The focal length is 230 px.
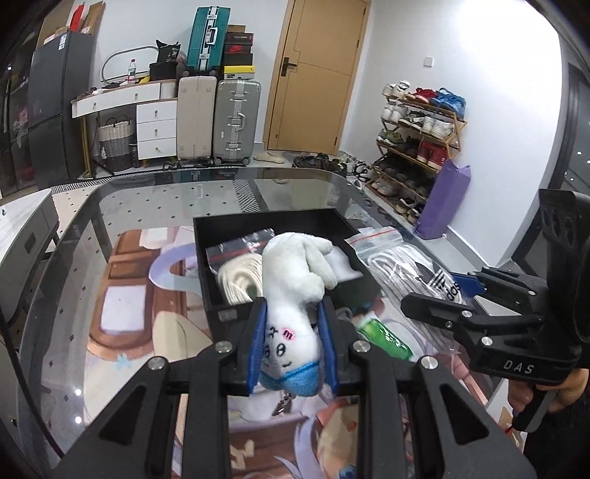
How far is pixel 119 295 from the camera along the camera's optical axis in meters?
0.197

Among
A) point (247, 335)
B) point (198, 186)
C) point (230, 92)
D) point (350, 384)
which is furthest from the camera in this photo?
point (230, 92)

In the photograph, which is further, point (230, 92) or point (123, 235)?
point (230, 92)

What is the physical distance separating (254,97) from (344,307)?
5.864 ft

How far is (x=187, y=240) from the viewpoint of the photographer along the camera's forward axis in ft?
0.965

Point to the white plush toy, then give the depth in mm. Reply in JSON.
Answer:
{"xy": [291, 290], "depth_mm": 108}

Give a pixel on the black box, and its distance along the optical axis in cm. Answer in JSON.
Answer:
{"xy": [257, 220], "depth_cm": 24.5}

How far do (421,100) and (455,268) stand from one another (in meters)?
1.147

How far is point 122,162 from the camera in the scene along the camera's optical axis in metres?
1.453

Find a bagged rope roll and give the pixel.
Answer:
(240, 272)

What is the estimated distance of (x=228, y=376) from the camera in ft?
0.217

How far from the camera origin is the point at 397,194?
1.718 m

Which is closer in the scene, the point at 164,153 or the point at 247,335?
the point at 247,335

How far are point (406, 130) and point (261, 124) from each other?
4.673 ft

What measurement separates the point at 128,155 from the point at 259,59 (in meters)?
1.498

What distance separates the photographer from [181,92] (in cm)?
126.8

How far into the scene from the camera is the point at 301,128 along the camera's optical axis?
2265 millimetres

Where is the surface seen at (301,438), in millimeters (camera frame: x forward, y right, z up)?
(131, 7, -155)

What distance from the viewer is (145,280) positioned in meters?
0.223

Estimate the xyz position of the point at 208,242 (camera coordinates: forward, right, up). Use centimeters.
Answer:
(23.2, -9.1, 0.3)
